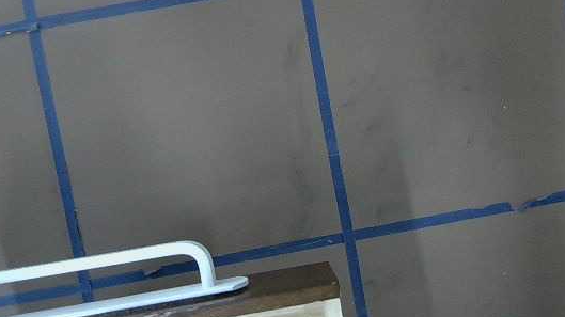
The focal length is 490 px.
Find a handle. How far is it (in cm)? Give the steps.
Position in the image: (208, 286)
Edge pixels: (92, 256), (101, 312)
Apparent size = sqrt((101 - 92)^2 + (312 - 256)^2) = 57 px
Real size ≈ 3.4 cm
Depth = focal length * real size / apparent size = 490 * 3.4 / 57 = 29.2 cm
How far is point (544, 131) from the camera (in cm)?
46.2
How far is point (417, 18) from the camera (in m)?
0.45
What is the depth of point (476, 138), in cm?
45.9
